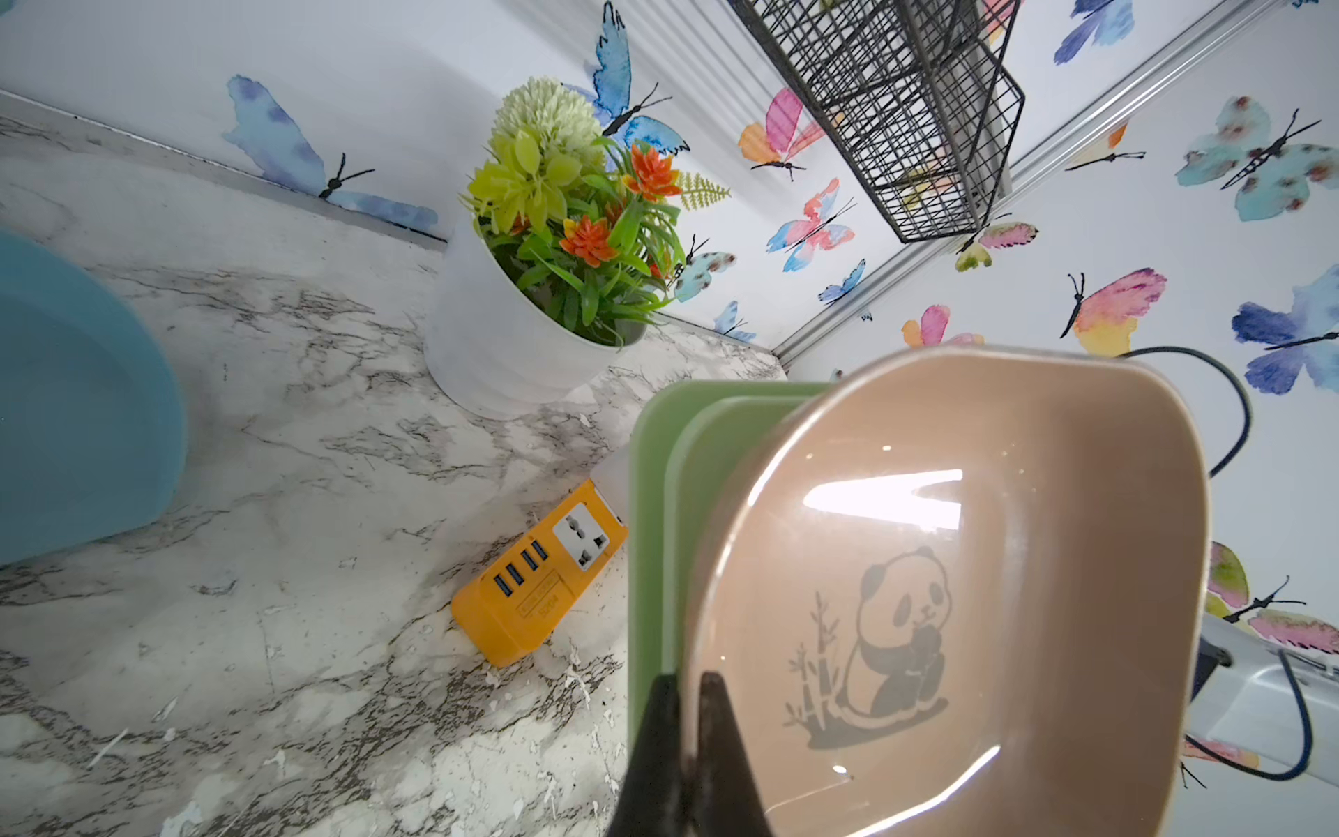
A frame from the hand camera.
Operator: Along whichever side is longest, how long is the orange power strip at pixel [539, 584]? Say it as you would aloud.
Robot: twelve centimetres
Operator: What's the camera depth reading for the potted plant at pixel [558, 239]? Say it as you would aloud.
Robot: twenty-five centimetres
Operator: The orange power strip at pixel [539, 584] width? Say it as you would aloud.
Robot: five centimetres
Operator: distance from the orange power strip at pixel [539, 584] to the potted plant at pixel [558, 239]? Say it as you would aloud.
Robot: eighteen centimetres
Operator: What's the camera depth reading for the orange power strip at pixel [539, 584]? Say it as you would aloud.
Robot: twenty-seven centimetres
